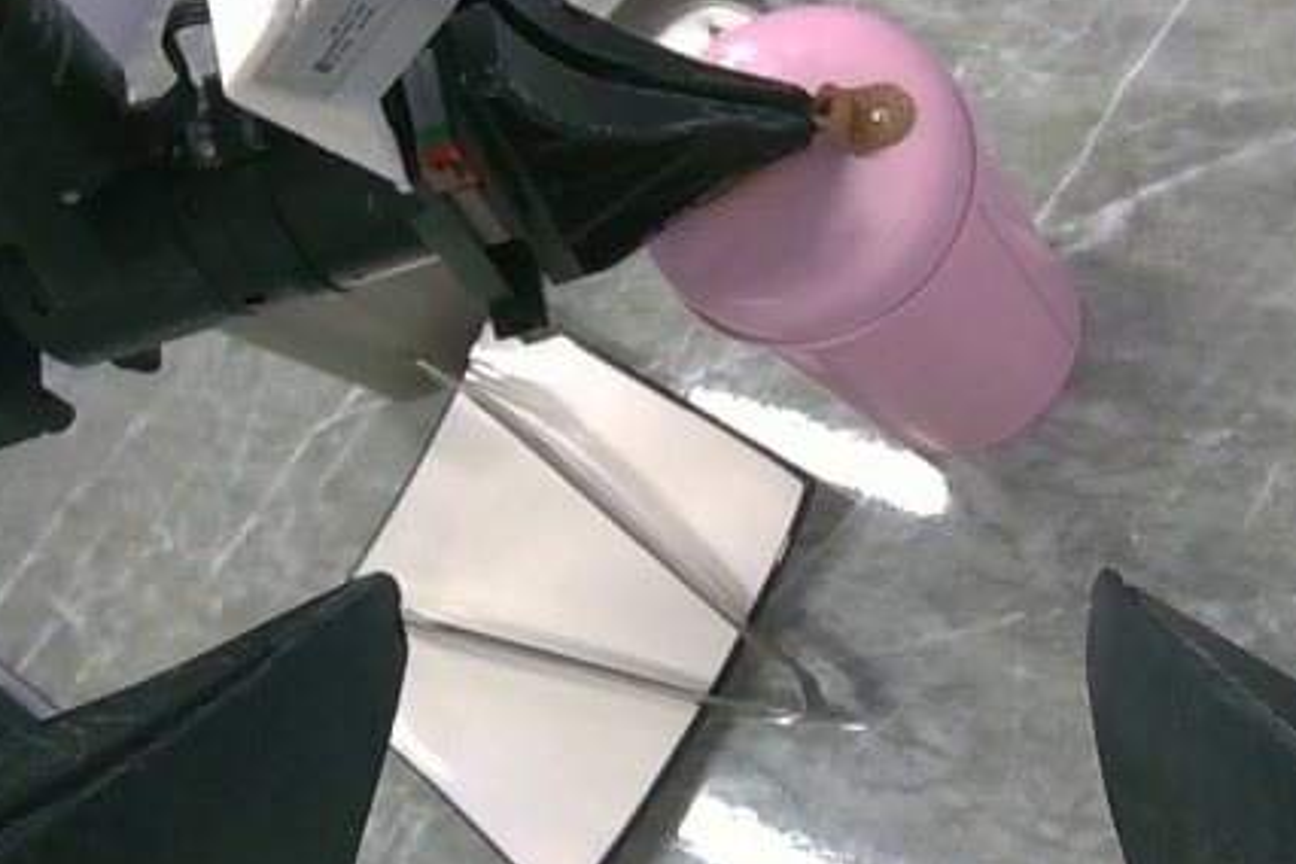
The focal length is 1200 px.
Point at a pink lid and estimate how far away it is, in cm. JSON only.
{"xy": [829, 241], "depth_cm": 35.9}
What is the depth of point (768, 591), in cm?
50.8
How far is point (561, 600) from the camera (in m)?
0.557
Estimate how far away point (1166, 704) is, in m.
0.118
